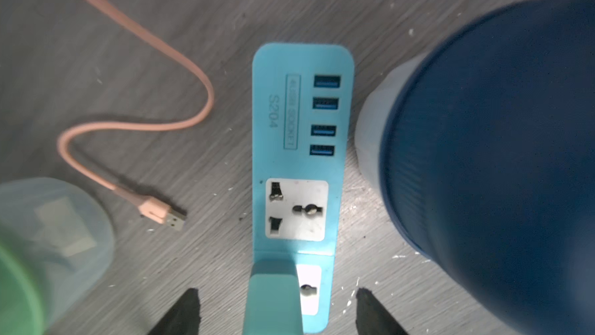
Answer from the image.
In the gripper's own frame, what is the left/right and up/down move toward the blue power strip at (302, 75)? A rough figure will do.
Right 1 centimeter; up 8 centimeters
how much further forward from the fingertips to the blue power strip
A rough figure will do.
Roughly 5 centimeters
